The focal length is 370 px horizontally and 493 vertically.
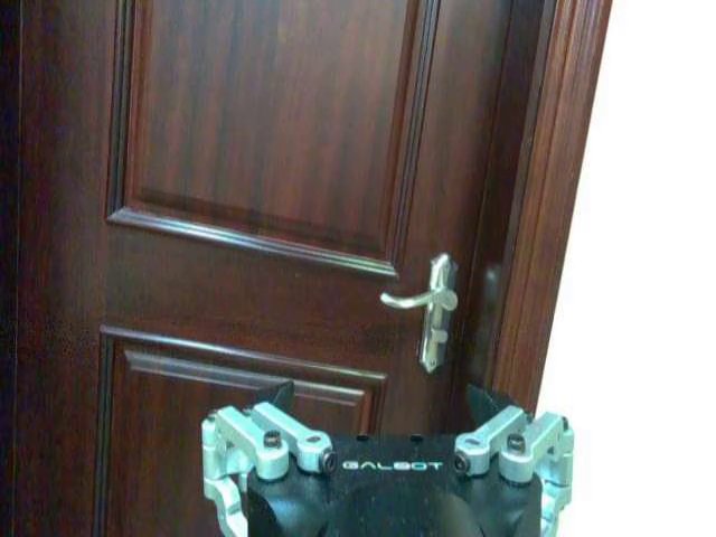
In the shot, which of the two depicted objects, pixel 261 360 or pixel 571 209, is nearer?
pixel 571 209

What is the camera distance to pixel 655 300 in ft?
1.614

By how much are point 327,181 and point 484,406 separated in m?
0.400

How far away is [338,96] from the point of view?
1.685 feet

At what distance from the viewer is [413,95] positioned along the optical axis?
1.714 ft

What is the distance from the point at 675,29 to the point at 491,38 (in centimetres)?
21.7

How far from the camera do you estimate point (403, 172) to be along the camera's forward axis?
532 mm

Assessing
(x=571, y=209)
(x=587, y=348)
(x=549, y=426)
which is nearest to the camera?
(x=549, y=426)

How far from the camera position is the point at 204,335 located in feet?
1.736

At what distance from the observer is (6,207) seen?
463 millimetres

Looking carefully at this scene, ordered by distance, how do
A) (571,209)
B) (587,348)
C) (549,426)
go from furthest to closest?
(587,348)
(571,209)
(549,426)

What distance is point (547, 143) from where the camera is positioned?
1.452ft

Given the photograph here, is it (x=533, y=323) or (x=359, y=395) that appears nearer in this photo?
(x=533, y=323)

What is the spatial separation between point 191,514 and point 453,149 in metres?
0.575

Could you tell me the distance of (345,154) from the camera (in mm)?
523

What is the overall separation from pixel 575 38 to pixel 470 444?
0.450 meters

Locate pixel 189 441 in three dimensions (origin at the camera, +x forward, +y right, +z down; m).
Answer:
(0.544, -0.261, 0.189)

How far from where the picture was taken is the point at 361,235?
536mm

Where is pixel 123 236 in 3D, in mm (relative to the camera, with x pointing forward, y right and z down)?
(506, -335, -39)

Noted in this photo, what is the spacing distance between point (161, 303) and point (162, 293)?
0.44 inches

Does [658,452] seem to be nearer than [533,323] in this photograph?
No

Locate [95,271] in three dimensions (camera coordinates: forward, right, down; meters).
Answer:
(0.506, -0.375, -0.002)

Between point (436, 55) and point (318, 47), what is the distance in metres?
0.168
